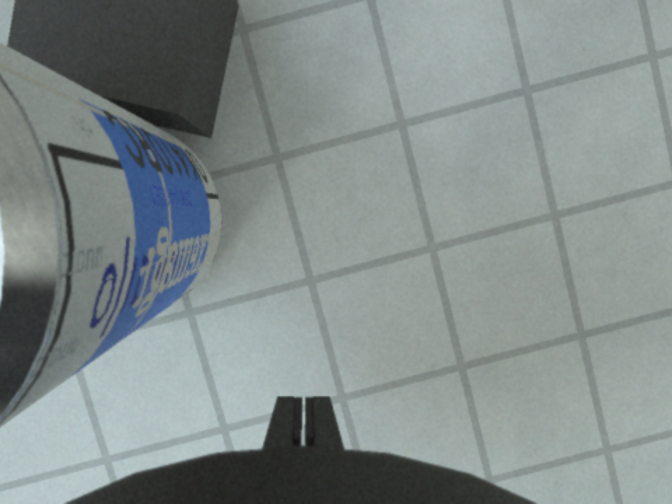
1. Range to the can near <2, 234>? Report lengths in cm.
about 5.3 cm
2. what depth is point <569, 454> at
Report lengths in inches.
about 7.5 in
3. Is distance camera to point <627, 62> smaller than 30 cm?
yes
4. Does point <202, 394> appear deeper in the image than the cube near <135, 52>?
yes
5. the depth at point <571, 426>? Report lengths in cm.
about 18.9 cm
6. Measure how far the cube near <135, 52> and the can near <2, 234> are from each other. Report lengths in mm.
about 88 mm
